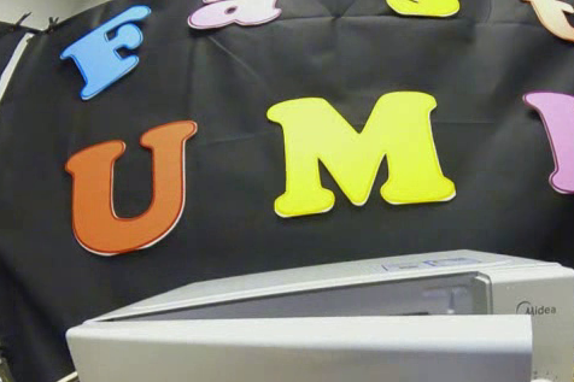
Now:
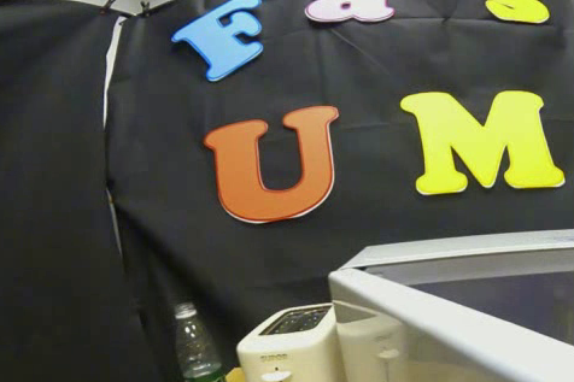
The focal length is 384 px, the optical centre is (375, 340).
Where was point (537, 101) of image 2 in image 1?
[428, 102]
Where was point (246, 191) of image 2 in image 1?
[98, 219]
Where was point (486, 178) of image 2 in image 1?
[358, 195]
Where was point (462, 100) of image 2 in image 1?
[338, 105]
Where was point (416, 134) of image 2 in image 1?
[280, 146]
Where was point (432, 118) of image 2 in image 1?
[300, 127]
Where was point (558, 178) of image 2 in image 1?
[448, 191]
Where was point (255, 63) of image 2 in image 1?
[127, 78]
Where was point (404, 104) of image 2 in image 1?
[271, 113]
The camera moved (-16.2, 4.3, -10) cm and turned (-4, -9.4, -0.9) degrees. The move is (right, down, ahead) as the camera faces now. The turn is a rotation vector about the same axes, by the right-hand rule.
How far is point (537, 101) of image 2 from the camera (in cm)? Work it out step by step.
Same point in image 1: (428, 102)
Lens distortion: too large to triangulate
Depth ≈ 69.2 cm
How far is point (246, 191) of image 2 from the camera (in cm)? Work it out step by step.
Same point in image 1: (98, 219)
Lens distortion: too large to triangulate
Depth ≈ 73.4 cm
